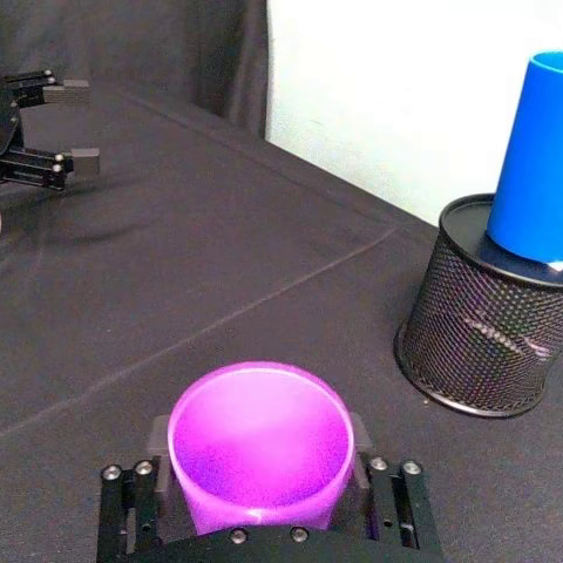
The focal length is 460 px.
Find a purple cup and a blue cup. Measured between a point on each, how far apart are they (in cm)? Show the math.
Purple cup: at (262, 439), depth ≈ 16.9 cm
Blue cup: at (545, 208), depth ≈ 19.9 cm
Difference across the image ≈ 15.5 cm
Depth difference = 19.9 - 16.9 = 3.0 cm
Distance = sqrt(difference across the image^2 + depth difference^2) = sqrt(15.5^2 + 3.0^2) = 15.8 cm
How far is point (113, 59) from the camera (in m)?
0.758
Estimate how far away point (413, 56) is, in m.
0.656
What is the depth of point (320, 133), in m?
0.868
